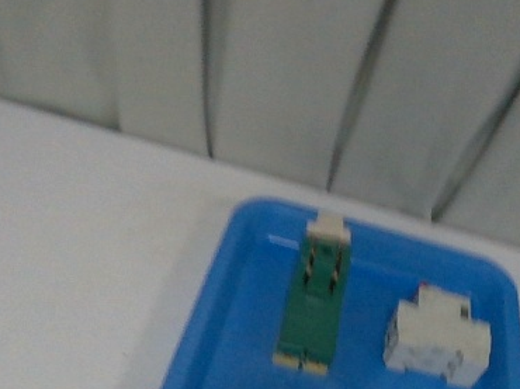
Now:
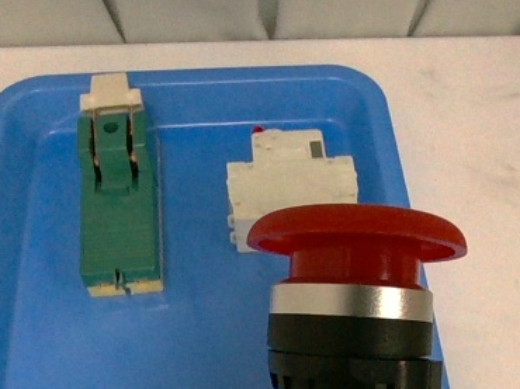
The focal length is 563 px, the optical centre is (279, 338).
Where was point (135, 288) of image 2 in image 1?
[307, 366]
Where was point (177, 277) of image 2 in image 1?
[336, 369]
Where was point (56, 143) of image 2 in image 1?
[271, 246]
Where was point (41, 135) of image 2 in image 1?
[259, 236]
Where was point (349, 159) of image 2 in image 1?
[487, 326]
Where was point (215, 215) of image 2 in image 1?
[375, 334]
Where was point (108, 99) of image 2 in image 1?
[329, 231]
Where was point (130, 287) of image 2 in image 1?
[304, 364]
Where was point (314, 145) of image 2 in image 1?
[463, 308]
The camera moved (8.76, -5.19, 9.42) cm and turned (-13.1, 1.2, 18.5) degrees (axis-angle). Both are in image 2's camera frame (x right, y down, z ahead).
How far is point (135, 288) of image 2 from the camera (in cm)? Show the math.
Same point in image 1: (307, 366)
Lens distortion: small
Corrected for the turn = (307, 366) rotated by (13.1, -1.2, -18.5) degrees = (282, 230)
Shift in x = 282 - 135 = 147 px
Pixels from centre = 282 - 279 = 3 px
Depth = (focal length * move right - pixels from centre * move ahead) / shift = (563 * 8.76 - 3 * 9.42) / 147 = (4931.88 - 28.26) / 147 = 4903.62 / 147 = 33.4 cm
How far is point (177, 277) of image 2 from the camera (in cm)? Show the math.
Same point in image 1: (336, 369)
Lens distortion: small
Corrected for the turn = (336, 369) rotated by (13.1, -1.2, -18.5) degrees = (311, 223)
Shift in x = 311 - 177 = 134 px
Pixels from centre = 311 - 279 = 32 px
Depth = (focal length * move right - pixels from centre * move ahead) / shift = (563 * 8.76 - 32 * 9.42) / 134 = (4931.88 - 301.44) / 134 = 4630.44 / 134 = 34.6 cm
